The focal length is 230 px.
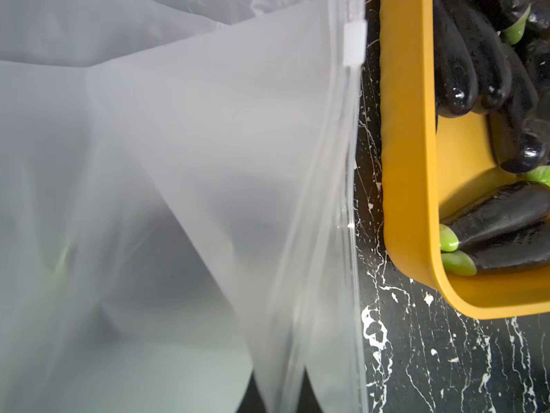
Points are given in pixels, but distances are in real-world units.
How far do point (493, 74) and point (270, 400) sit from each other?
299 mm

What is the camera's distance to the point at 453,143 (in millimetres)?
238

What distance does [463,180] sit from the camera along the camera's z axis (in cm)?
24.1

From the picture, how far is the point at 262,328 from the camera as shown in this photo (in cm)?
18.6

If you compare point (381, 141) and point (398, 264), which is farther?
point (381, 141)

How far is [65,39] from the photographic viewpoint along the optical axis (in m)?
0.153

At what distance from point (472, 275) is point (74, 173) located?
329 mm

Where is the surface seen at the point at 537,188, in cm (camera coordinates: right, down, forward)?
(25.8, -1.7, 22.0)

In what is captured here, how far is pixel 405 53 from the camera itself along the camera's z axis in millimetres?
170

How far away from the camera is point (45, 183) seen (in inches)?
5.64

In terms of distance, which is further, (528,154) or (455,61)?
(528,154)

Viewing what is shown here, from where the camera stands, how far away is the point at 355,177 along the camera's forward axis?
0.218m

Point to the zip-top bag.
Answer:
[206,179]

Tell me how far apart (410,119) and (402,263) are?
0.102m

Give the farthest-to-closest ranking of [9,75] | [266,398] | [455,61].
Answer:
[455,61] > [9,75] > [266,398]

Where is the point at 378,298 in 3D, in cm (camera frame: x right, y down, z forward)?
(10.1, 8.4, 22.4)

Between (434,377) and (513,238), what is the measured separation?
15.4 cm

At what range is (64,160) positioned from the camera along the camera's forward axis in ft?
0.479
